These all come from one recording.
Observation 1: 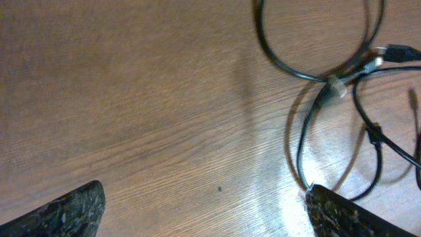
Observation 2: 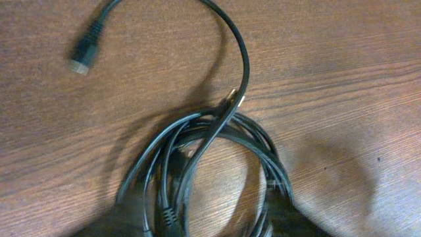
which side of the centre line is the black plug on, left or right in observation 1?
right
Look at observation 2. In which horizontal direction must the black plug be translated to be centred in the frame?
right
